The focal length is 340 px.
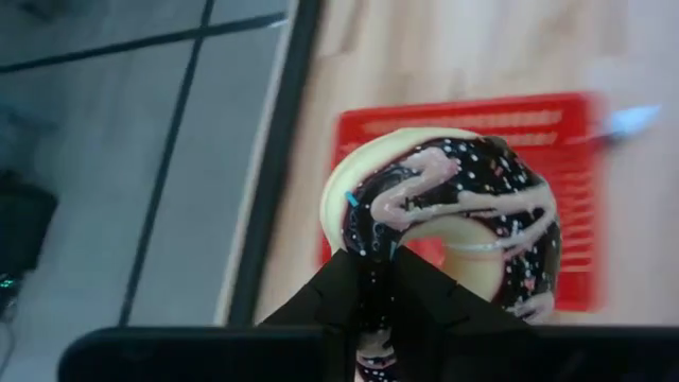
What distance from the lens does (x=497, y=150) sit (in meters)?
0.101

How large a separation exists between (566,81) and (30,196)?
2731 millimetres

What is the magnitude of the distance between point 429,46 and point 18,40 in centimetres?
434.0

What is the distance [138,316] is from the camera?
1.599m

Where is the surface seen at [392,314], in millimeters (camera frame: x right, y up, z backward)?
(13, -32, -90)

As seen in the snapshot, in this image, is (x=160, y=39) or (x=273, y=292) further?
(x=160, y=39)

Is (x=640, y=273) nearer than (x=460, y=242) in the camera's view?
No

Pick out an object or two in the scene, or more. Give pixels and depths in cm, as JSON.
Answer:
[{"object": "donut", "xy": [451, 216], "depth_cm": 9.4}]

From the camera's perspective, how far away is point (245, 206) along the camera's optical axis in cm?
32.3

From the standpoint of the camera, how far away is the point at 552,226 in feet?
0.348

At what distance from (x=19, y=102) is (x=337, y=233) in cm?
381.9

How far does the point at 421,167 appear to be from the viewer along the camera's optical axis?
0.093m

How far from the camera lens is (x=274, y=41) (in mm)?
1617

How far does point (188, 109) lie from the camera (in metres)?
1.787

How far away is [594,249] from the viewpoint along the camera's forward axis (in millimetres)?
165

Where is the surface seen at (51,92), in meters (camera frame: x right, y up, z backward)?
(-2.204, 0.771, -2.580)

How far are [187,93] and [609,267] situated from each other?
1.986 m
